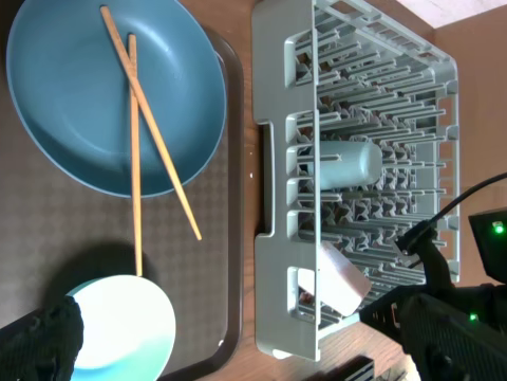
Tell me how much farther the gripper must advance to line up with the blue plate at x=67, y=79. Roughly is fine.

10 inches

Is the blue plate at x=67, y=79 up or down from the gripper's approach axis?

up

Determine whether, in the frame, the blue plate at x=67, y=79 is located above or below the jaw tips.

above

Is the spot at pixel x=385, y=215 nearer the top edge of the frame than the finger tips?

yes

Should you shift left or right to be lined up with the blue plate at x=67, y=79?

left

